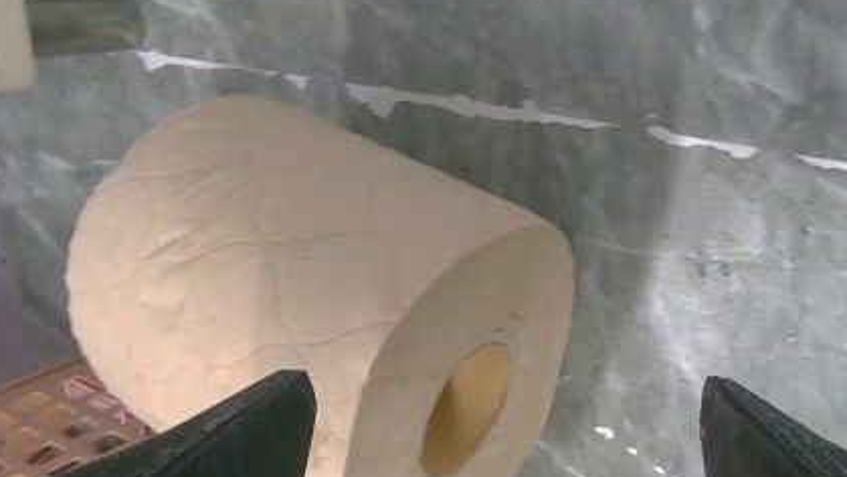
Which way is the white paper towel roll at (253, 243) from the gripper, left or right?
left
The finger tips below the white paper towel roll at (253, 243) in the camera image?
yes
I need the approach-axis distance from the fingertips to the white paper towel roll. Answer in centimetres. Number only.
5.0
